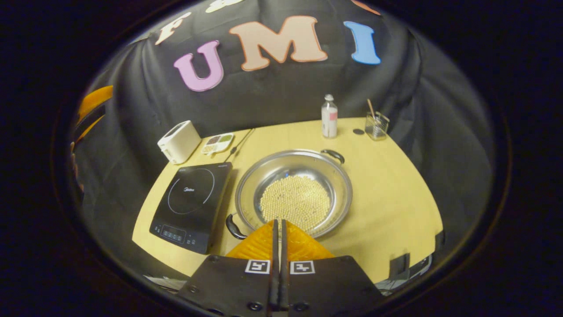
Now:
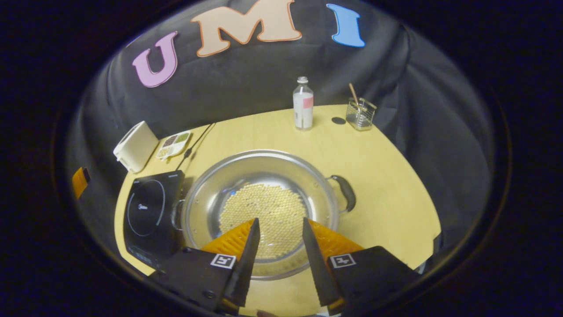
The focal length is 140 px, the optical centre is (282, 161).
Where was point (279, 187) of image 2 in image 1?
[311, 180]
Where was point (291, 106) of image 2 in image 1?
[319, 118]
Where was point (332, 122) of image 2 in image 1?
[353, 133]
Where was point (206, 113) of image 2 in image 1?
[247, 119]
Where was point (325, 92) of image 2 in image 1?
[347, 107]
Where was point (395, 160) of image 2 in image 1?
[403, 164]
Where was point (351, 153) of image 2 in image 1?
[366, 157]
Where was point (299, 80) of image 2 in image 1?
[326, 97]
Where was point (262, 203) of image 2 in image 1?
[297, 192]
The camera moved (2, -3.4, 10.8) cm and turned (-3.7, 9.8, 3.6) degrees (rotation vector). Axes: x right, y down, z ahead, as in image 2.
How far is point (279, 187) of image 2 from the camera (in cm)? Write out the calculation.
Same point in image 1: (311, 180)
Lens distortion: small
Corrected for the turn = (311, 180) rotated by (3.7, -9.8, -3.6) degrees = (287, 169)
Disparity in y = 169 − 187 = -18 px
Pixels from centre = 169 − 161 = 8 px
Depth = (focal length × move down − pixels from centre × move ahead) / disparity = (140 × (-3.4) − 8 × 10.8) / (-18) = (-476 − 86.4) / (-18) = -562.4 / (-18) = 31.2 cm
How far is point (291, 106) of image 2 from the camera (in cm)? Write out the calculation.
Same point in image 1: (319, 118)
Lens distortion: too large to triangulate
Estimated depth ≈ 56.2 cm
